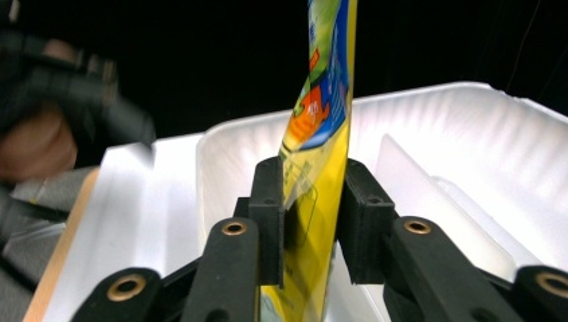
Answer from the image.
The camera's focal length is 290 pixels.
Between the tub @ x=470, y=134 and the surface at x=14, y=112, the distance is 33.6 cm.
From the viewpoint of this photo, the surface at x=116, y=216 is 26.7 cm away.
Between the pouch @ x=321, y=134 and the surface at x=168, y=224, the distance is 21.6 cm.
